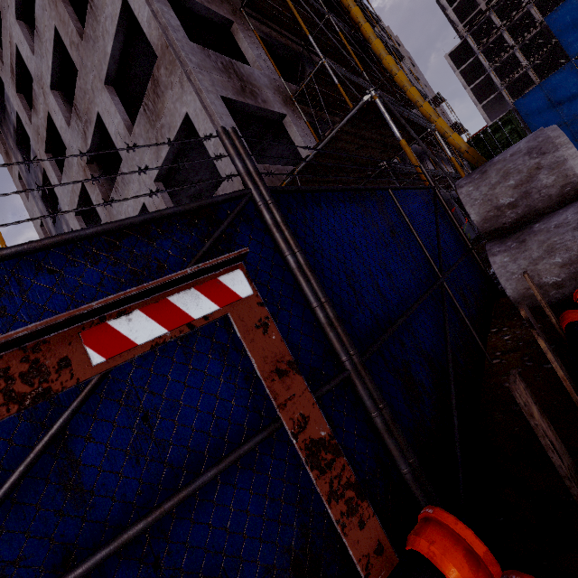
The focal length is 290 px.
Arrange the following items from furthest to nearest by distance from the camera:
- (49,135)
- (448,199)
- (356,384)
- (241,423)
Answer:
(448,199) → (49,135) → (356,384) → (241,423)

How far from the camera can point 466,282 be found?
12.2ft

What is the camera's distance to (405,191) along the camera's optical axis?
3.66 meters

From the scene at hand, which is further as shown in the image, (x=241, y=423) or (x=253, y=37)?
(x=253, y=37)

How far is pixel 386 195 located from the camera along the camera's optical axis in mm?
3154

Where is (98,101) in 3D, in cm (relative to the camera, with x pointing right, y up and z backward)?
(-695, 685, -1056)

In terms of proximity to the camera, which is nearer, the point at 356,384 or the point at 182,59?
the point at 356,384

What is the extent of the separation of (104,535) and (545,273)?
4529 millimetres

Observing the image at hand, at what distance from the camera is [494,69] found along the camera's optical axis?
173 feet

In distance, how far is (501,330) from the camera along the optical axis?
3.42 metres

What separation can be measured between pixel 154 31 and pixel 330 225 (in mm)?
9337

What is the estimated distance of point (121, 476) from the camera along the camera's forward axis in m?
1.08

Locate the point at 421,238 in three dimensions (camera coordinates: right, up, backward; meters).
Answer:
(1.50, 0.57, -3.29)

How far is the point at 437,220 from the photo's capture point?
3828 millimetres

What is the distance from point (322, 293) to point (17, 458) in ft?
4.60

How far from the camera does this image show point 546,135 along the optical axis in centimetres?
370

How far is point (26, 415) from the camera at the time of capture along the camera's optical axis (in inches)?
41.3

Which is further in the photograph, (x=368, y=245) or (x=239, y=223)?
(x=368, y=245)

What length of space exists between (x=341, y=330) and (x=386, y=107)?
586cm

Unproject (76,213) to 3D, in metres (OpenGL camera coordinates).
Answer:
(-11.27, 4.00, -15.32)

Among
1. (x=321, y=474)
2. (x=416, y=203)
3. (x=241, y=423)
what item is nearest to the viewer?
(x=321, y=474)

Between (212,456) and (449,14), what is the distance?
88.6 meters

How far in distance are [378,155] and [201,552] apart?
877 centimetres
